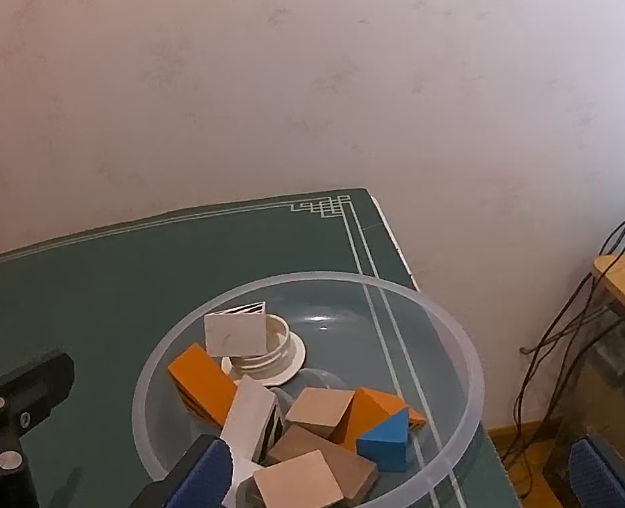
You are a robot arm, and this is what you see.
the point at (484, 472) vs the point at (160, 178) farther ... The point at (160, 178).
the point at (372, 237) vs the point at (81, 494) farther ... The point at (372, 237).
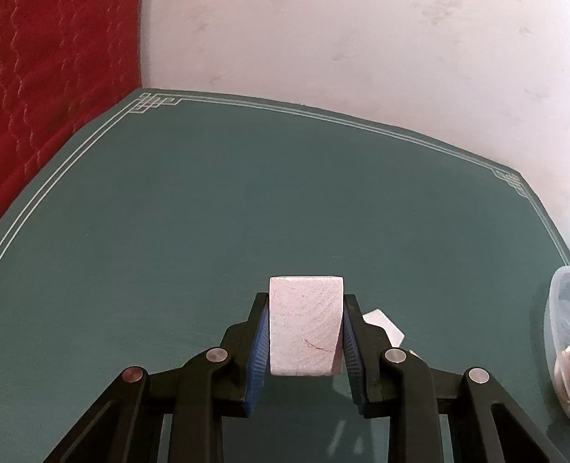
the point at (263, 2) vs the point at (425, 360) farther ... The point at (263, 2).
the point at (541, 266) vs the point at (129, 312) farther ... The point at (541, 266).
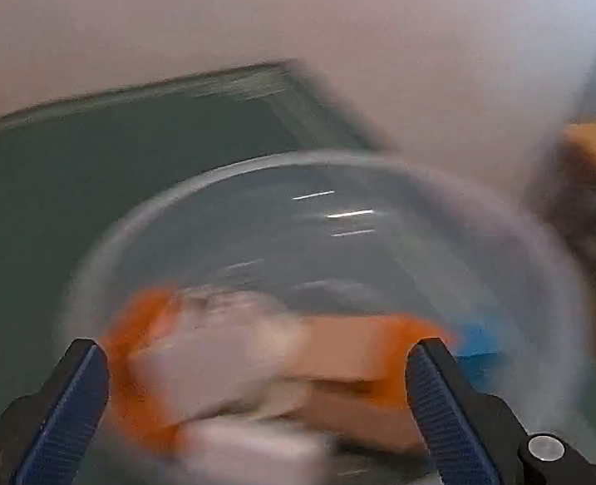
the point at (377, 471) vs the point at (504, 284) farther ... The point at (504, 284).
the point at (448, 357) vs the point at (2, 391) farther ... The point at (2, 391).
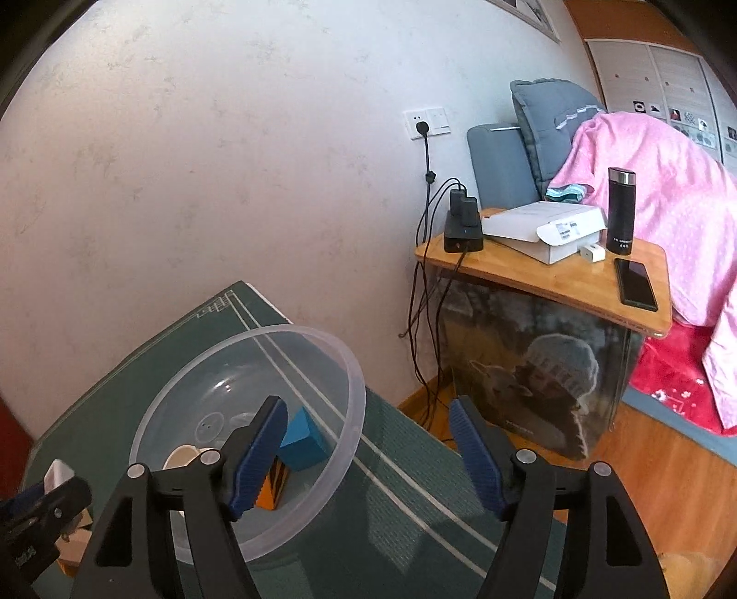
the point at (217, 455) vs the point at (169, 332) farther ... The point at (169, 332).
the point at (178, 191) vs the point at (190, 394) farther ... The point at (178, 191).
